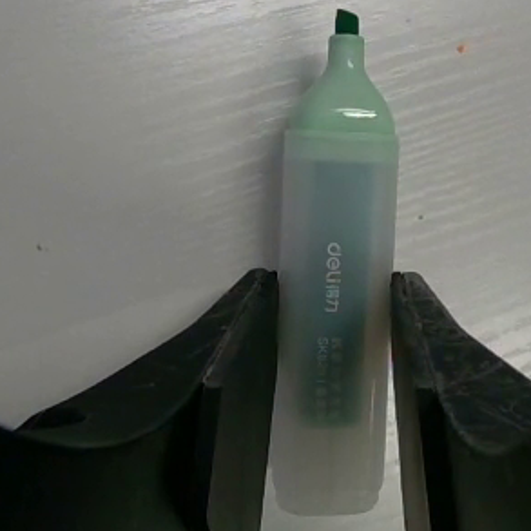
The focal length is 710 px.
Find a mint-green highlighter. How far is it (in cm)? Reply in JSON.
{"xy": [339, 189], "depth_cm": 14.1}
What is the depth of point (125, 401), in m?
0.080
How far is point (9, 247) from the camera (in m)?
0.141
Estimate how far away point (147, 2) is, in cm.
14.8
